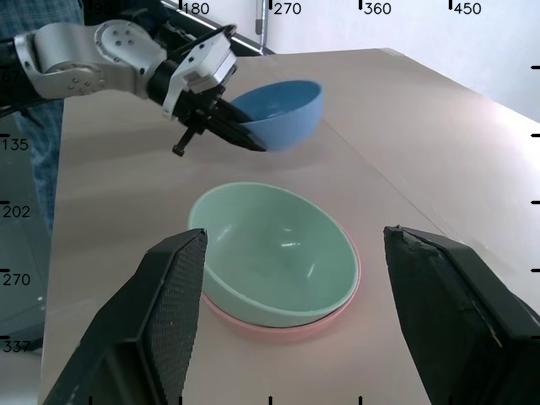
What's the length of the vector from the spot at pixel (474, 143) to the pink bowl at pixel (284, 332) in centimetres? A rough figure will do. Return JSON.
{"estimate_cm": 46}
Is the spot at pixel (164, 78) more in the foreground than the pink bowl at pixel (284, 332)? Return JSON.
{"estimate": false}
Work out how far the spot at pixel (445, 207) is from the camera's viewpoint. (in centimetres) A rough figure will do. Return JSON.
{"estimate_cm": 40}
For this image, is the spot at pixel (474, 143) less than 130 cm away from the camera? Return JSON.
{"estimate": true}
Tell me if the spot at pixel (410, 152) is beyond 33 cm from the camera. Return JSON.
{"estimate": true}
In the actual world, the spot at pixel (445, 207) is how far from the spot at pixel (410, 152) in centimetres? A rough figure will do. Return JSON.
{"estimate_cm": 12}
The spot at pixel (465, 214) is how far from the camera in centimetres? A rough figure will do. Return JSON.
{"estimate_cm": 39}
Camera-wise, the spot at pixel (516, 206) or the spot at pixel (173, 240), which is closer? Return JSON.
{"estimate": "spot at pixel (173, 240)"}
